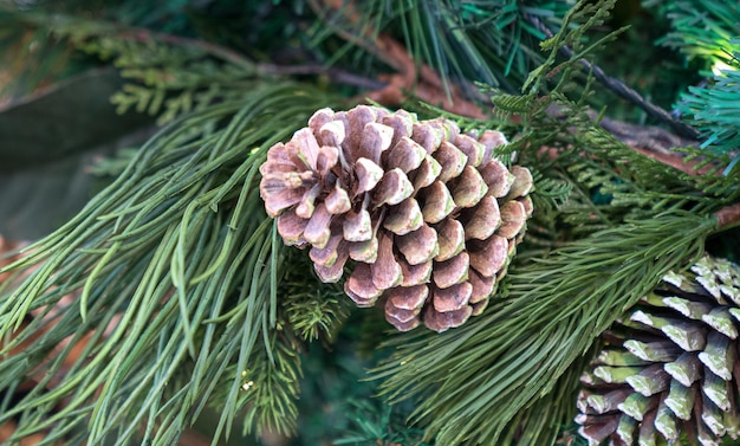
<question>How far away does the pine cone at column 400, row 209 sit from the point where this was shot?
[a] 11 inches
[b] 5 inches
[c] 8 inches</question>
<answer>a</answer>
